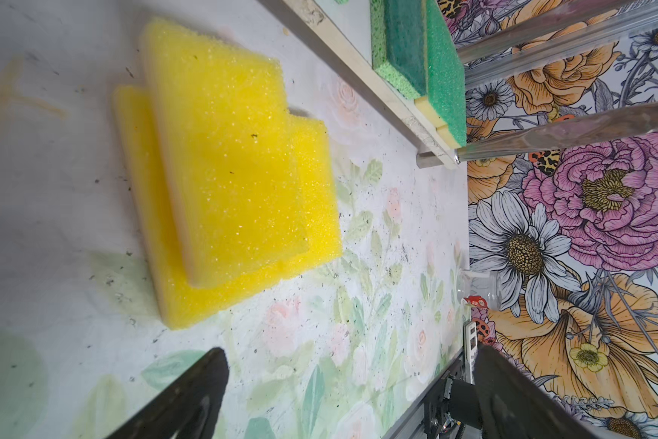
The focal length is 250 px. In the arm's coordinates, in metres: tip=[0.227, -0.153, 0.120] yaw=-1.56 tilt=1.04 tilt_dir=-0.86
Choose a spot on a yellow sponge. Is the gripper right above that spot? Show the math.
Yellow sponge: pixel (217, 87)
Spot straight below the gripper: (210, 318)
Gap right in the image: about -0.025 m (as if seen from straight overhead; perspective puts the point's pixel right of the landing spot)
Gap up in the image: about 0.116 m
Image right, in the arm's axes = (cos(yaw), sin(yaw)) = (cos(-1.56), sin(-1.56)) = (0.011, -1.000)
Image up, in the arm's axes = (-sin(yaw), cos(yaw)) = (1.000, 0.011)
Move = gap right * image right + gap up * image up = -0.025 * (0.011, -1.000) + 0.116 * (1.000, 0.011) = (0.116, 0.026) m
Goal = tip + move = (0.227, -0.153) + (0.116, 0.026) = (0.343, -0.127) m
Length of the move = sqrt(0.116^2 + 0.026^2) = 0.119 m
Lined up (within 0.02 m)? 0.119 >= 0.02, so no
